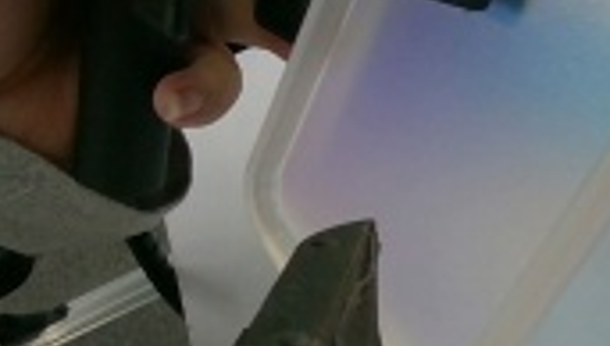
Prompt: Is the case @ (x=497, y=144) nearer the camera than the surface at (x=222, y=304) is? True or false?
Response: true

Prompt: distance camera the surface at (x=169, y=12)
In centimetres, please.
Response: about 17.8 centimetres

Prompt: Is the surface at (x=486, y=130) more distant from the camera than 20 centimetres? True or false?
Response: false

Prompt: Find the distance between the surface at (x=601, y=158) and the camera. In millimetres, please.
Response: about 107 millimetres

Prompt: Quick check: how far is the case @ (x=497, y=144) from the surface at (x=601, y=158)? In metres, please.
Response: about 0.022 metres

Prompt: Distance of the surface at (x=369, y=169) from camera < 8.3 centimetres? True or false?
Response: false

